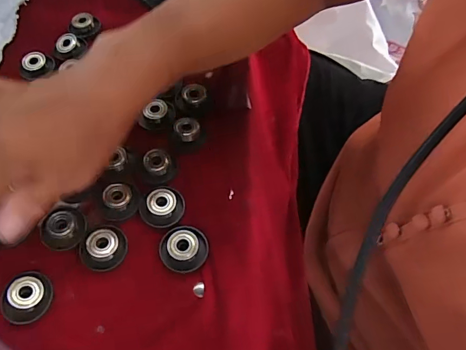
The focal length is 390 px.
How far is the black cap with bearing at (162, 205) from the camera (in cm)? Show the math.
Endpoints: (139, 207), (185, 207)
Real span ≈ 3.3 cm
Span in pixels = 185 − 139 = 46 px
Depth = focal length × real span / span in pixels = 390 × 3.3 / 46 = 28.0 cm
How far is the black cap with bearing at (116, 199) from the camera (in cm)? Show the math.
Endpoints: (97, 200), (139, 200)
Real span ≈ 3.1 cm
Span in pixels = 139 − 97 = 42 px
Depth = focal length × real span / span in pixels = 390 × 3.1 / 42 = 28.8 cm
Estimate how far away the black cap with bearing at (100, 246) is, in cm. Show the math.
Endpoints: (79, 248), (127, 248)
Real span ≈ 3.4 cm
Span in pixels = 127 − 79 = 48 px
Depth = focal length × real span / span in pixels = 390 × 3.4 / 48 = 27.6 cm
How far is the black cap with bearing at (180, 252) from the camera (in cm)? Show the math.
Endpoints: (158, 249), (209, 249)
Real span ≈ 3.5 cm
Span in pixels = 209 − 158 = 51 px
Depth = focal length × real span / span in pixels = 390 × 3.5 / 51 = 26.8 cm
